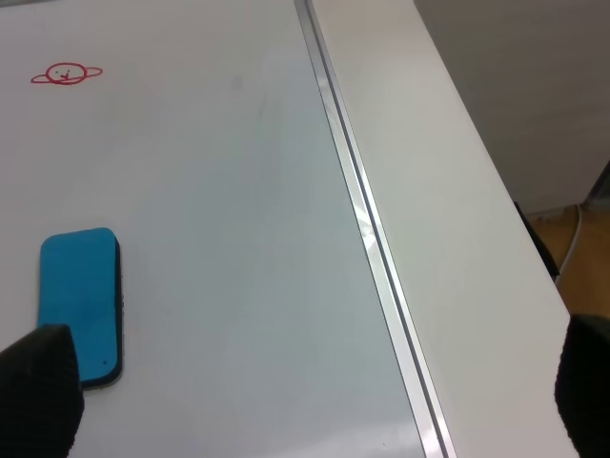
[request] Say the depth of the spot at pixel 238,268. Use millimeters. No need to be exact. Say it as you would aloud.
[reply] four hundred twenty-eight millimetres
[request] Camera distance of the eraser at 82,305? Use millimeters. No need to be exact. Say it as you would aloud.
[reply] three hundred ninety-nine millimetres
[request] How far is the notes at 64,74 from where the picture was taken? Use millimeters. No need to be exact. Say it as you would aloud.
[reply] five hundred eighty-one millimetres
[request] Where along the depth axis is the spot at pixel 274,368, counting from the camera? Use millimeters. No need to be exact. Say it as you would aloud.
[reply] three hundred seventy-eight millimetres
